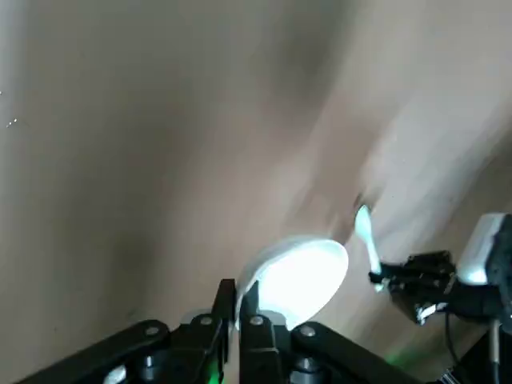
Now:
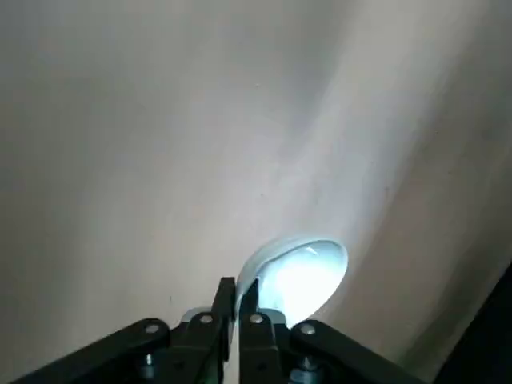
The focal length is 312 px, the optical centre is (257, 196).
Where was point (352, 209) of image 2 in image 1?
[419, 216]
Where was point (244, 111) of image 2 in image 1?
[350, 141]
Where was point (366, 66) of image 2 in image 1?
[457, 96]
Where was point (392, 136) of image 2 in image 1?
[467, 154]
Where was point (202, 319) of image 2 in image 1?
on the gripper
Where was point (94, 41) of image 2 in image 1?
[251, 94]
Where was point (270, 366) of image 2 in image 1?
on the gripper
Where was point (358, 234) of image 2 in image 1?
[420, 237]
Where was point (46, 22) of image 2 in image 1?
[221, 83]
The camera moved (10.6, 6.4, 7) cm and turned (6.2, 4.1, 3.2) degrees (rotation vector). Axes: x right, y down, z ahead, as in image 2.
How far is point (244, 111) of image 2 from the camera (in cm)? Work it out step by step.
Match in image 1: (350, 141)
Lens distortion: small
Without the rotation = (350, 141) rotated by (-6.2, -4.1, -3.2) degrees = (323, 172)
Shift in x = 323 - 244 = 79 px
Pixels from centre = 323 - 257 = 66 px
Depth = (focal length * move right - pixels from centre * move ahead) / shift = (312 * 10.6 - 66 * 7) / 79 = (3307.2 - 462) / 79 = 2845.2 / 79 = 36.0 cm
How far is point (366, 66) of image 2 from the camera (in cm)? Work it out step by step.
Match in image 1: (457, 96)
Lens distortion: small
Without the rotation = (457, 96) rotated by (-6.2, -4.1, -3.2) degrees = (417, 126)
Shift in y = 126 - 66 = 60 px
Pixels from centre = 126 - 196 = -70 px
Depth = (focal length * move down - pixels from centre * move ahead) / shift = (312 * 6.4 - (-70) * 7) / 60 = (1996.8 - (-490)) / 60 = 2486.8 / 60 = 41.4 cm
